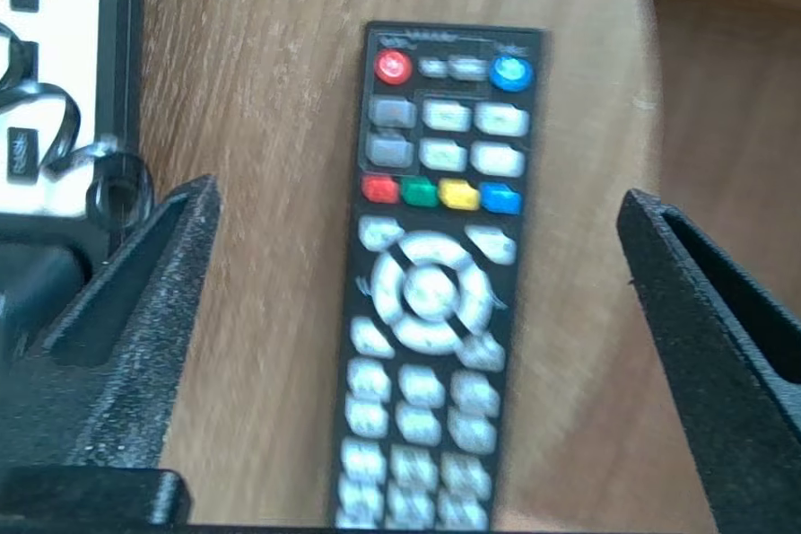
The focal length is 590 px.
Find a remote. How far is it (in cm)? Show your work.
Pixel: (448, 95)
Edge pixels: (348, 270), (515, 286)
Size in pixels = √((515 - 348)² + (286 - 270)²) = 168 px
Actual size ≈ 4.8 cm
Distance from the camera = focal length · actual size / size in pixels = 590 · 4.8 / 168 = 16.9 cm
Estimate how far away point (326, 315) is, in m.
0.19
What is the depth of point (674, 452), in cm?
27.2
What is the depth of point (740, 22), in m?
0.24
